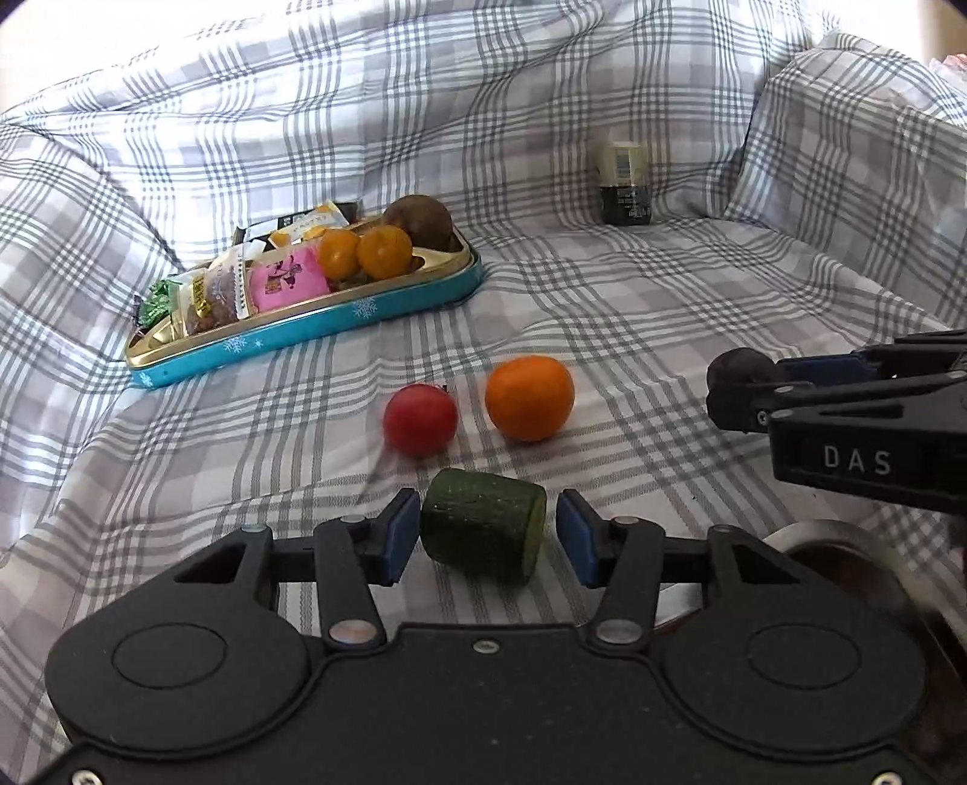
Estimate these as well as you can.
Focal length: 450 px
Does the left half of the photo contain more or less of the plaid cloth at pixel (634,314) than the right half?
A: more
B: less
Answer: B
Splitting the photo down the middle, which half would be wrong to throw away if the part of the plaid cloth at pixel (634,314) is needed, right or left?
A: right
B: left
Answer: A
